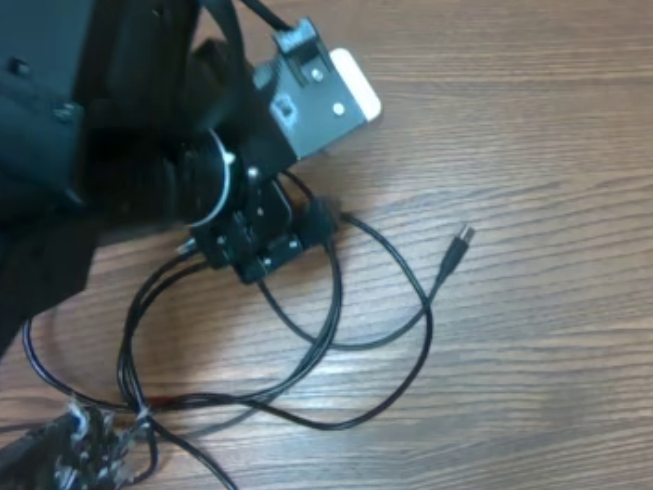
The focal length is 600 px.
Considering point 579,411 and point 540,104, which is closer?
point 579,411

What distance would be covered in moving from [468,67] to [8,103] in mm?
373

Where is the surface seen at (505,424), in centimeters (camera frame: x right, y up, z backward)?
(13.4, -13.4, -43.8)

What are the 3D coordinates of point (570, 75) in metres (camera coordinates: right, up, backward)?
(0.207, 0.145, -0.482)

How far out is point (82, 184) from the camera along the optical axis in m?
0.22

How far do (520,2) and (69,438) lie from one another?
0.52 m

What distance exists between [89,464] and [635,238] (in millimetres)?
457

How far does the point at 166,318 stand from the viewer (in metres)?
0.48

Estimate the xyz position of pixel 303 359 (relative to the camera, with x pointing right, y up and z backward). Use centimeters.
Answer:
(-1.5, -8.5, -46.3)

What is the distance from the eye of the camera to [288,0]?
521 mm

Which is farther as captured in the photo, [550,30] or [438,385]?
[550,30]

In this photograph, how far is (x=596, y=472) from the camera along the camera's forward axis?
425mm

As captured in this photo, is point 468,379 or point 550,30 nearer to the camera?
point 468,379

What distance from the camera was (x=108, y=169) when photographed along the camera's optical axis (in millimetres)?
240

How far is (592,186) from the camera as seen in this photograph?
46.3 centimetres

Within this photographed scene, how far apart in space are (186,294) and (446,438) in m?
0.22

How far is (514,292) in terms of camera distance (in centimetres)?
45.5

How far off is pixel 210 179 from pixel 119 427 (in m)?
0.25

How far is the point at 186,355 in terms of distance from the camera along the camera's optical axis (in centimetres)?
47.4

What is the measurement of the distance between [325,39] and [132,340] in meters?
0.28

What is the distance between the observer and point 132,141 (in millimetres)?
250
